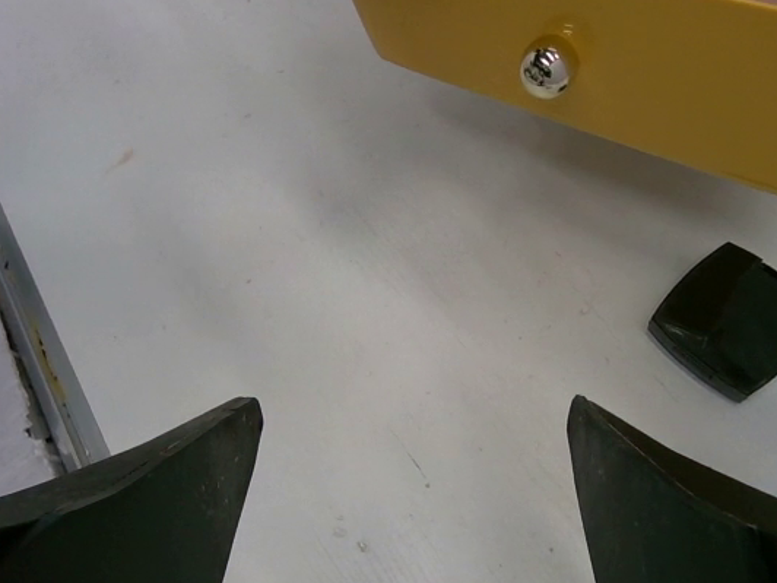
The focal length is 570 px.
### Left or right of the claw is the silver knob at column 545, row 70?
Right, that's it.

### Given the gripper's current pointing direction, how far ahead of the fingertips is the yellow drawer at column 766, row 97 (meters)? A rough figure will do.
Close to 0.11 meters.

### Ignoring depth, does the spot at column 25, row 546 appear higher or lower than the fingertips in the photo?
The spot at column 25, row 546 is lower in the photo.

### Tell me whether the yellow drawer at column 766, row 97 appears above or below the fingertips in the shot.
In the shot, the yellow drawer at column 766, row 97 is above the fingertips.

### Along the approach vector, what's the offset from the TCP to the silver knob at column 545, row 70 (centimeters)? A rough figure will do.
14 centimeters or so.

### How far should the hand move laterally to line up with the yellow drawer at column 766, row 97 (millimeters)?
I'd say 120 millimeters to the right.

